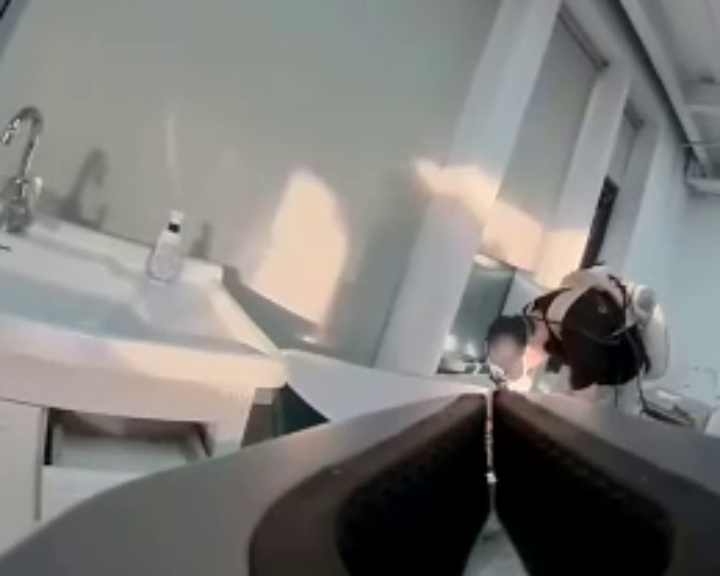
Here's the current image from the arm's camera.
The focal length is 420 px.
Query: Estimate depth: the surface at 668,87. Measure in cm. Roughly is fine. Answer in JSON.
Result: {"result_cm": 198}
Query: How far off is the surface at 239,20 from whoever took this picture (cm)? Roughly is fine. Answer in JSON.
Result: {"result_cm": 104}
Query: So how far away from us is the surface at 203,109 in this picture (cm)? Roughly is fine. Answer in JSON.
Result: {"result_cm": 108}
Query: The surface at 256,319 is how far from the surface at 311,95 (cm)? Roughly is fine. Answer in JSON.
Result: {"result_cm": 71}
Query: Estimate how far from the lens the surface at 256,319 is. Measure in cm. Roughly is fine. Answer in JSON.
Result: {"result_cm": 137}
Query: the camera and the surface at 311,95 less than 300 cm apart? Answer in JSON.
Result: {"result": true}
